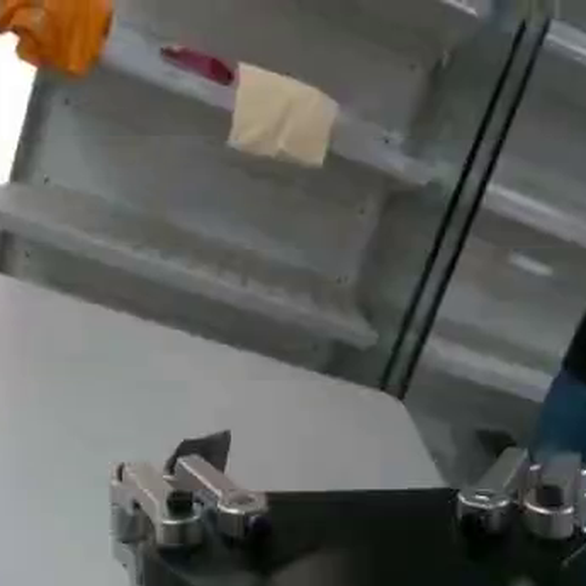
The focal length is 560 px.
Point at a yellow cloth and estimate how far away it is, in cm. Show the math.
Location: (286, 114)
Edges: (236, 105), (331, 131)
Size in pixels = √((331 − 236)² + (131 − 105)²) = 98 px
Real size ≈ 18.9 cm
Depth = focal length × real size ÷ size in pixels = 560 × 18.9 ÷ 98 = 108.0 cm
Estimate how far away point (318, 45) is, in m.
1.423
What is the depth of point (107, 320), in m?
0.586
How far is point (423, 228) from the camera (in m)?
1.177
